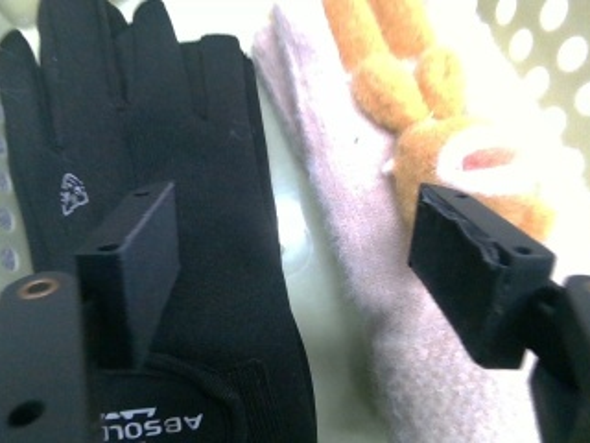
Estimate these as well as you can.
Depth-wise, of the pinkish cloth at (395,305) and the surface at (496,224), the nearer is the surface at (496,224).
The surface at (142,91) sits 0.138 m from the camera.
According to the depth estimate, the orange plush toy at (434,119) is 0.120 m from the camera.
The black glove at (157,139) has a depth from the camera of 0.134 m.
